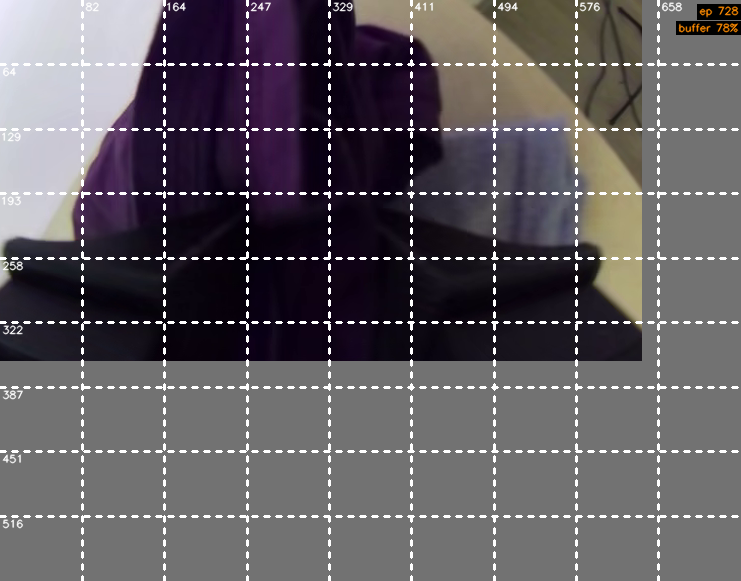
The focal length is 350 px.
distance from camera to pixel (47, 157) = 0.455 meters
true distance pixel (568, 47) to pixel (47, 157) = 1.402 meters
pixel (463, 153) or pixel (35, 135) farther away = Pixel (35, 135)
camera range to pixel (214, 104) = 0.092 meters
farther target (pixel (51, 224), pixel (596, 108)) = Pixel (596, 108)
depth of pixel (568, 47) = 0.872 meters
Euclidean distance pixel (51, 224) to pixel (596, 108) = 1.378 meters
